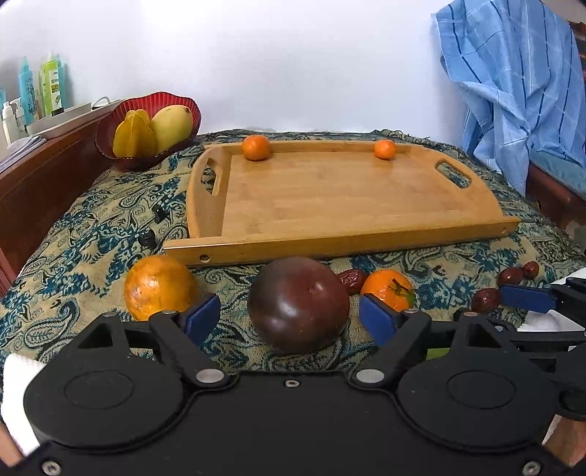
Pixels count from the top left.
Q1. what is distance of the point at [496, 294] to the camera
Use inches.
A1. It's about 7.0 inches away.

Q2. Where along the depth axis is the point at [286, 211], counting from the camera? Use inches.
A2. Roughly 10.8 inches from the viewpoint.

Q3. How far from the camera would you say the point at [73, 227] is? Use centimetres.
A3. Somewhere near 28.0 centimetres.

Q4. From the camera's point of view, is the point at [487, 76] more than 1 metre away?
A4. No.

